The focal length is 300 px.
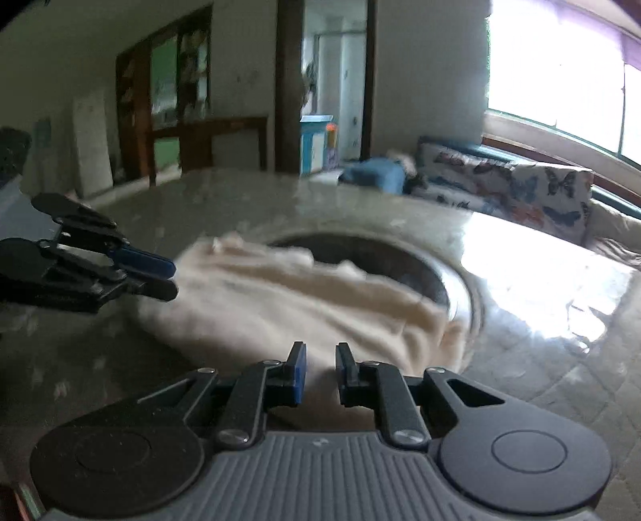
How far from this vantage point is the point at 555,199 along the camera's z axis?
4.098 feet

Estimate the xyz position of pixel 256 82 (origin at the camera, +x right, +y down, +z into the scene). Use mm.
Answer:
(-546, -1703, 2141)

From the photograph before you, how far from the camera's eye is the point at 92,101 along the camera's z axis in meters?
2.567

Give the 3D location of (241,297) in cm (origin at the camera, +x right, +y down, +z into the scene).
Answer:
(-5.9, 1.4, 22.0)

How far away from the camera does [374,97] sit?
1782mm

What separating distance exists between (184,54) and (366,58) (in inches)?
87.75

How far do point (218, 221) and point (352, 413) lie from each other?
0.382m

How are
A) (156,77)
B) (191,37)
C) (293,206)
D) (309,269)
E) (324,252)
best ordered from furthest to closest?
(156,77)
(191,37)
(293,206)
(324,252)
(309,269)

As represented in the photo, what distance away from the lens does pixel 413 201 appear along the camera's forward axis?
544 millimetres

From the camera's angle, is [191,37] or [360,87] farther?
[360,87]

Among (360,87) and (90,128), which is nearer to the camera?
(90,128)

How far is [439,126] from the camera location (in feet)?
5.474

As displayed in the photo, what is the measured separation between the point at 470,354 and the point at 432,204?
1.301 ft

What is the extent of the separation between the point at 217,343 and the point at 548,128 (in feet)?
9.214

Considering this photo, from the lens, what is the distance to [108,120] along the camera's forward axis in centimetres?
321.3

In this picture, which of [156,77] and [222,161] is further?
[156,77]

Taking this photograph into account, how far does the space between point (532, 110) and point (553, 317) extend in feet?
8.516

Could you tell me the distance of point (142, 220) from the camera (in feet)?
1.485

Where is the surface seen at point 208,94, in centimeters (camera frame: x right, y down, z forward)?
(-110.0, -183.6, 240.3)

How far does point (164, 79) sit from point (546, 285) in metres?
5.274

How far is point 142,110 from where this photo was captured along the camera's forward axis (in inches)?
128.20

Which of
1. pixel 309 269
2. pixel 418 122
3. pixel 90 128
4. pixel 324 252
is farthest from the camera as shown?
pixel 90 128

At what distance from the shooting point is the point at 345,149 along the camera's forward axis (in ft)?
14.149
